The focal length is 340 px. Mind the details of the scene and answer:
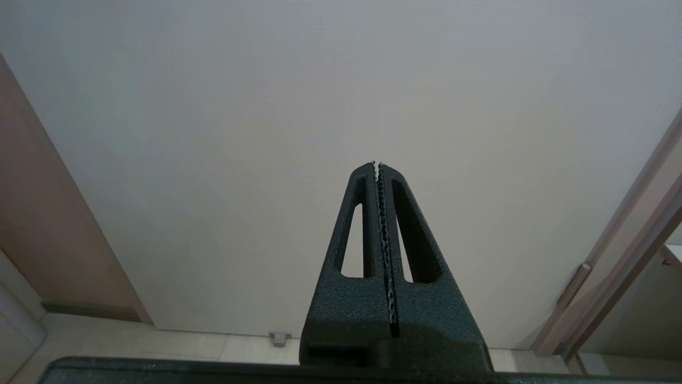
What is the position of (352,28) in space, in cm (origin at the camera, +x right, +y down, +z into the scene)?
(0.9, -19.6, 40.4)

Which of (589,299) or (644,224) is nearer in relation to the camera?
(644,224)

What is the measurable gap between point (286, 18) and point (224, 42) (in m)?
0.09

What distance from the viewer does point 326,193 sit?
556 millimetres

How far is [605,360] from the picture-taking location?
0.80m

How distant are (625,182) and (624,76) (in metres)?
0.17

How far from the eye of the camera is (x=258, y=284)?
2.358 ft

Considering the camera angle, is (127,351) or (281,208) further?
(127,351)

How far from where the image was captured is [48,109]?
49.5 cm

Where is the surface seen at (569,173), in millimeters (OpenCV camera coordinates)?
(330, -28, 498)

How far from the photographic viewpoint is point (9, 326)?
75.6cm

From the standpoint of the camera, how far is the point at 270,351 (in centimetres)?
80.9

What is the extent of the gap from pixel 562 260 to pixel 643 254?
0.12m

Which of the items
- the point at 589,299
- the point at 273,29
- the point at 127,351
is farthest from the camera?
the point at 127,351

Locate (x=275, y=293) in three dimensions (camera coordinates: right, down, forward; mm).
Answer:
(-150, 218, 735)

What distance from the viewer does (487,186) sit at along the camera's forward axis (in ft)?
1.72

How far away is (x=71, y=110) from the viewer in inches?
19.56

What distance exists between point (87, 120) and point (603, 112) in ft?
2.38

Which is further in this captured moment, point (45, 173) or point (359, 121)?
point (45, 173)

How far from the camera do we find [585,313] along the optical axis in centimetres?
71.5

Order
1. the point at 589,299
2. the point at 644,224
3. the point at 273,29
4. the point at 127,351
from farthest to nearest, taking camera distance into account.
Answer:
the point at 127,351, the point at 589,299, the point at 644,224, the point at 273,29

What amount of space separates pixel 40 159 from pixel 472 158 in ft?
2.46

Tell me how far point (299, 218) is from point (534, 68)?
41.0 cm
